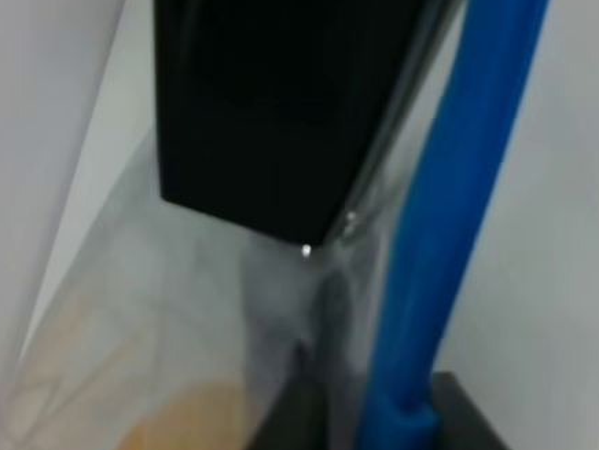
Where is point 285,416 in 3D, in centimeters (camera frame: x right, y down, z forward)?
(-0.2, 2.4, 10.5)

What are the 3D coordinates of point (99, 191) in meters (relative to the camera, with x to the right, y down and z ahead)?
(-0.066, -0.011, 0.281)

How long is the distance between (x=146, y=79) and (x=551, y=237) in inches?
6.01

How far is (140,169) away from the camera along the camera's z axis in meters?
0.268

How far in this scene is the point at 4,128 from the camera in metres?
0.326

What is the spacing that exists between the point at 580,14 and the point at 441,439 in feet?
0.376

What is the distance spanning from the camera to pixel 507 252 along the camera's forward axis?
6.95 inches

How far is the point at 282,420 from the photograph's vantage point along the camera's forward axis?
4.10 inches

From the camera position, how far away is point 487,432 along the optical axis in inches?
3.86

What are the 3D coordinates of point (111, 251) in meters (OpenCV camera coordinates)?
(-0.060, 0.008, 0.273)

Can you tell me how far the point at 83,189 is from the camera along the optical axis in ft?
0.940

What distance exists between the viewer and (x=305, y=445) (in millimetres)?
98

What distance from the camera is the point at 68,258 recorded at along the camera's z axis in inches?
11.30

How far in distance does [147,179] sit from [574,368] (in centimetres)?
15.2

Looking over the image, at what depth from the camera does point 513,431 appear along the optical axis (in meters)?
0.169
